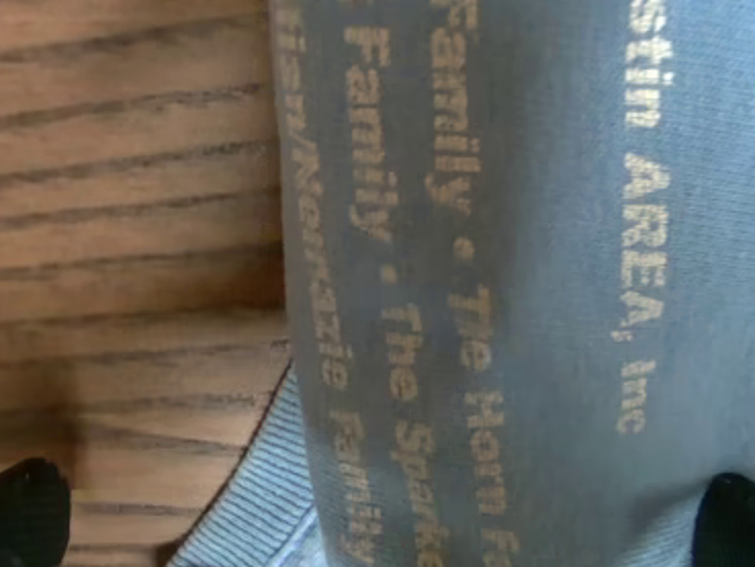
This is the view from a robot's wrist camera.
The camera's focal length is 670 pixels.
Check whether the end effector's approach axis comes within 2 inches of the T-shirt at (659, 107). No
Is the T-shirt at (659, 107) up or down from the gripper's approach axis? Up
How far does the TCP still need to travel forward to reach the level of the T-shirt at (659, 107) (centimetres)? 0.6 centimetres
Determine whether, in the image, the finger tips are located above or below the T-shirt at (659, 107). Below
